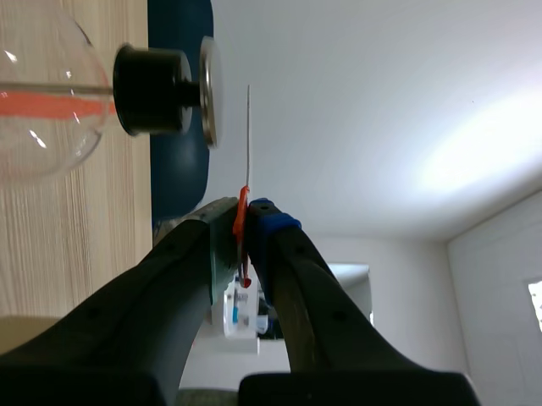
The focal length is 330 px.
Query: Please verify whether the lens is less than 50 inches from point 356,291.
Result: no
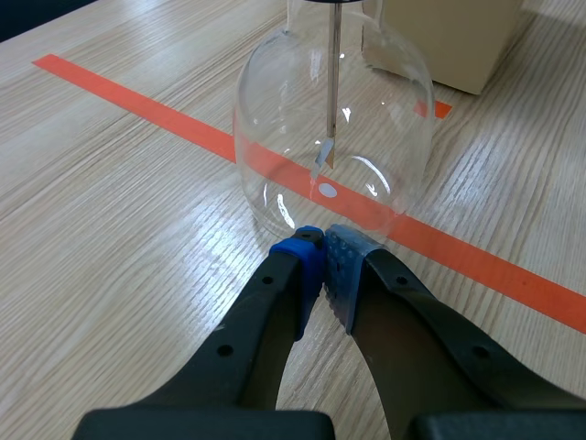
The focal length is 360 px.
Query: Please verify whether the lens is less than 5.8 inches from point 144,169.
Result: no
